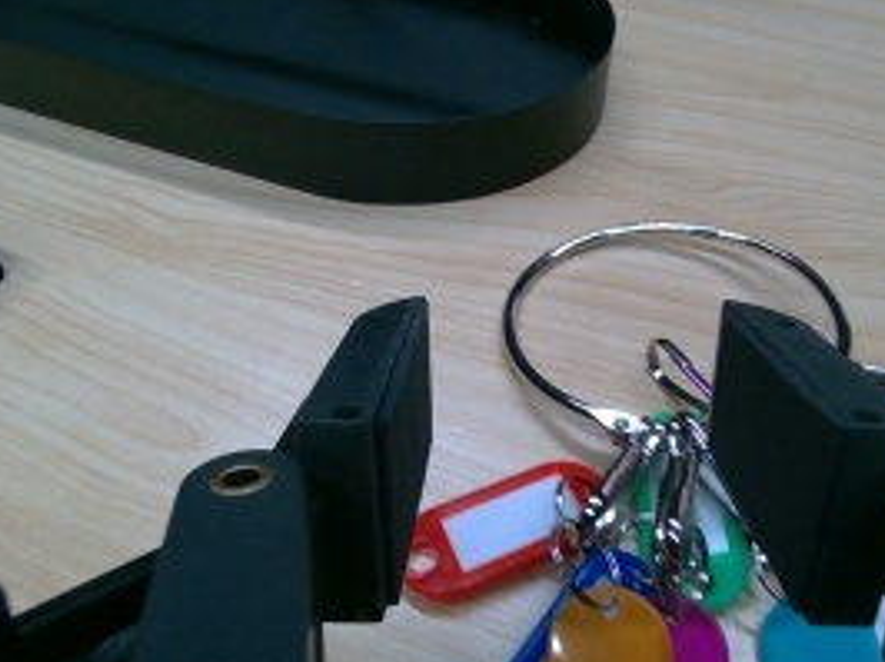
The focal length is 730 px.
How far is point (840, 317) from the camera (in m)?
0.18
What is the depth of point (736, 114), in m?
0.28
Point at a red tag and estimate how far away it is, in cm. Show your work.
Position in the image: (484, 533)
Edge pixels: (485, 486), (519, 570)
Size in pixels = √((519 − 485)² + (570 − 486)²) = 91 px
Real size ≈ 2.0 cm
Depth = focal length × real size / size in pixels = 730 × 2.0 / 91 = 16.0 cm
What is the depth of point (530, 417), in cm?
17.8
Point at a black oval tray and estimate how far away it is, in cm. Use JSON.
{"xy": [377, 71], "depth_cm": 29.3}
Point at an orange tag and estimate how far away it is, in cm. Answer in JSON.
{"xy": [610, 643], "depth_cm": 12.4}
